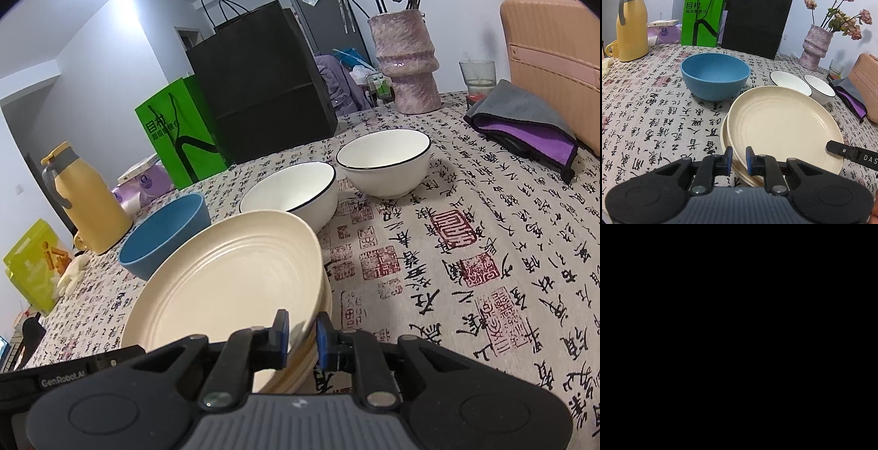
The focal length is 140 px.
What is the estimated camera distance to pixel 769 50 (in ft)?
1.94

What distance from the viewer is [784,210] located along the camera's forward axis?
43 millimetres

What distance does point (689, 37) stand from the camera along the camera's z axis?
56.4 cm

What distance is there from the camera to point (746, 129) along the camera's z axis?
20.5 cm

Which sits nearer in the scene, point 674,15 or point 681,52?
point 681,52

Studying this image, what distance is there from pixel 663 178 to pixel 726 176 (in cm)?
14.4

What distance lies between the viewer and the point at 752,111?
230 mm

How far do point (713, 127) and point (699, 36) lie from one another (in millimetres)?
519

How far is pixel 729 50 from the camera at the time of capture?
1.997ft

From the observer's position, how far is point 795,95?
0.26m

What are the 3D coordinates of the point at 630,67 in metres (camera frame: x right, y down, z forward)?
(-0.409, -0.171, 0.372)

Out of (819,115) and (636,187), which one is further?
(819,115)

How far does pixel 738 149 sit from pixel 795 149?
9.7cm

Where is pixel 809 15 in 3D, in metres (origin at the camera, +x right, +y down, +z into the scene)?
(0.813, -1.150, 1.174)

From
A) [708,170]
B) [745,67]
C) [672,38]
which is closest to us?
[708,170]

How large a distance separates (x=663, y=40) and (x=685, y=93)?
0.50 m

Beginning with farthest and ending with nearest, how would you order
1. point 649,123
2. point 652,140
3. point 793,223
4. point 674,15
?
point 674,15 > point 649,123 > point 652,140 > point 793,223

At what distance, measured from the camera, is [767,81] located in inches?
17.19

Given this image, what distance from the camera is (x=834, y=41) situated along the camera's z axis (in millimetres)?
828

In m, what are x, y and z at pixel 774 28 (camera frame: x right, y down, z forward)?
(0.153, -0.373, 0.519)

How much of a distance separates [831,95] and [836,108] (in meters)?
0.09

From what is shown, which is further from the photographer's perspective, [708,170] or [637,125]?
[637,125]

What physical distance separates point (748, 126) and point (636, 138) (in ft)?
0.67
